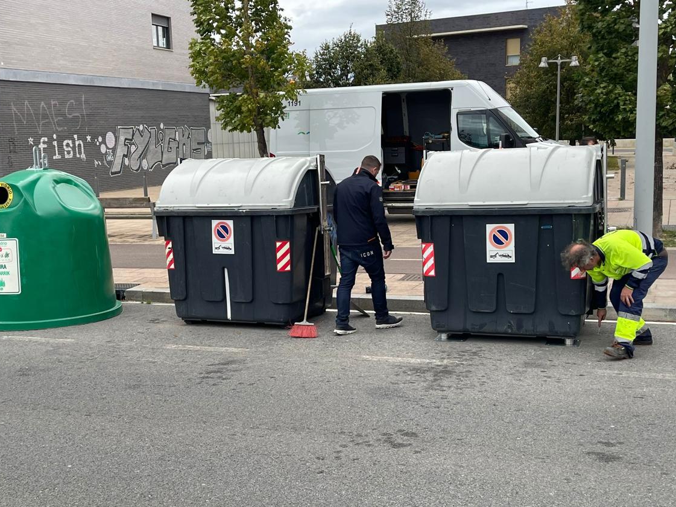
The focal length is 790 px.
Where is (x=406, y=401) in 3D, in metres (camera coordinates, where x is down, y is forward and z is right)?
(1.06, 5.63, 0.49)

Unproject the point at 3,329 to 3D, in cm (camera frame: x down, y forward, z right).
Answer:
(81, 839, -357)

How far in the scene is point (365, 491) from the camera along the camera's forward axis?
4.19m

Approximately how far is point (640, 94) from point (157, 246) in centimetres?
965

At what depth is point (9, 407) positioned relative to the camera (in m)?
5.78

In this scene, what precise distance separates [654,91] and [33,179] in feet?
22.1

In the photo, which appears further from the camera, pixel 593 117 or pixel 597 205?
pixel 593 117

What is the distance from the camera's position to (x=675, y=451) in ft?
15.0

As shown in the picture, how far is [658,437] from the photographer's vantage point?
4.79m

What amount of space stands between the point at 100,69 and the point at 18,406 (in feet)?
82.2

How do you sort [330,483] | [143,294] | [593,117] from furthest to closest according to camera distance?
1. [593,117]
2. [143,294]
3. [330,483]

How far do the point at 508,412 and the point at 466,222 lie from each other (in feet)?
7.56

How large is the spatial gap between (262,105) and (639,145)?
1042 centimetres

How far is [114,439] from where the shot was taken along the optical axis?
5.05 metres

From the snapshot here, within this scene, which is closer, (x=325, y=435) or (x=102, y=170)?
(x=325, y=435)

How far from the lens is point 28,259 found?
833cm

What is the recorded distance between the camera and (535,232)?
22.9 feet

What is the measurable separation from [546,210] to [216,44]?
1271 centimetres

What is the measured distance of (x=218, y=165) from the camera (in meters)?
8.45

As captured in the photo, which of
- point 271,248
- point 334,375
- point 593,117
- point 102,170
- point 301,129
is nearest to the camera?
point 334,375

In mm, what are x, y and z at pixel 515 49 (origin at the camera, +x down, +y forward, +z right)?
(-13870, 53539, 12028)

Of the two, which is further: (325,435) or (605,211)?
(605,211)

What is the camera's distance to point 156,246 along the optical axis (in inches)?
597
